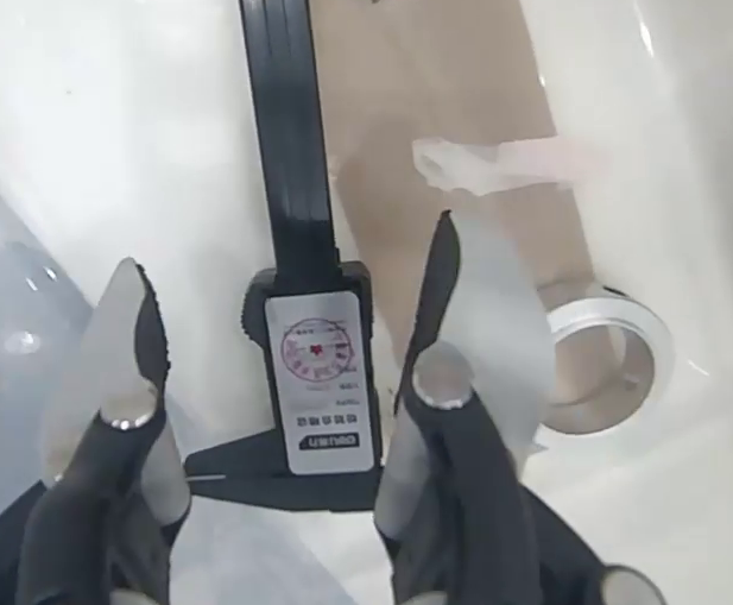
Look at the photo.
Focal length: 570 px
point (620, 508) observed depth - 8.3 in
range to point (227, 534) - 7.5 in
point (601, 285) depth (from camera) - 6.8 in
